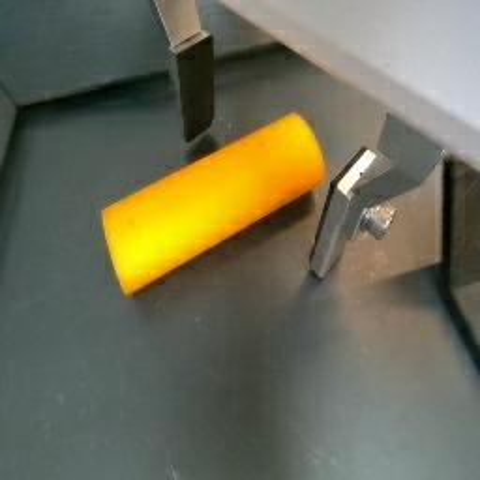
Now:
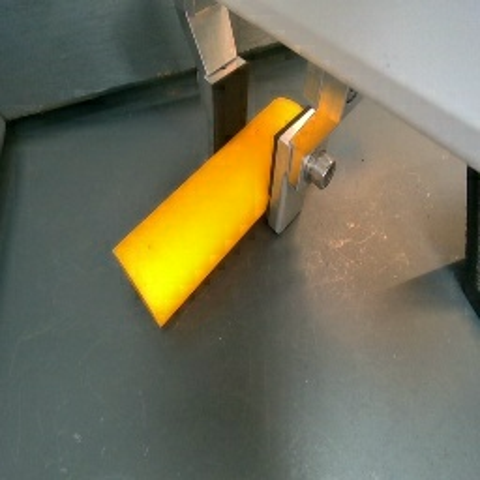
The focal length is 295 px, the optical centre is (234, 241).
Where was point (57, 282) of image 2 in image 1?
[53, 257]
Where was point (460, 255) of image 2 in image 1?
[438, 258]
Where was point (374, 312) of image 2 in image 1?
[347, 306]
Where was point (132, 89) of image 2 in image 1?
[134, 81]
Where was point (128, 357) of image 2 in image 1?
[111, 330]
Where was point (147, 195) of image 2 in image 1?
[141, 183]
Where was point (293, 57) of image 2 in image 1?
[293, 57]
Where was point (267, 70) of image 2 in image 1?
[265, 68]
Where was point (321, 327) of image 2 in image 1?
[295, 316]
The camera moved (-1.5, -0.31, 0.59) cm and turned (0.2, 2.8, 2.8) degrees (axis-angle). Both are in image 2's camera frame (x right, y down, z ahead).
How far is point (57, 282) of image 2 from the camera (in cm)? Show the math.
Same point in image 1: (53, 257)
Lens distortion: small, but non-square pixels can throw off triangulation
Depth ≈ 13.5 cm
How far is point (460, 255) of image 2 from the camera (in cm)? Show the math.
Same point in image 1: (438, 258)
Lens distortion: small
With the camera's turn undone = (438, 258) rotated by (-0.2, -2.8, -2.8) degrees = (418, 249)
Disparity in x = 418 - 460 = -42 px
Pixels from centre = 418 - 234 = 184 px
Depth = (focal length * move right - pixels from centre * move ahead) / disparity = (295 * (-1.5) - 184 * 0.59) / (-42) = (-442.5 - 108.56) / (-42) = -551.06 / (-42) = 13.1 cm
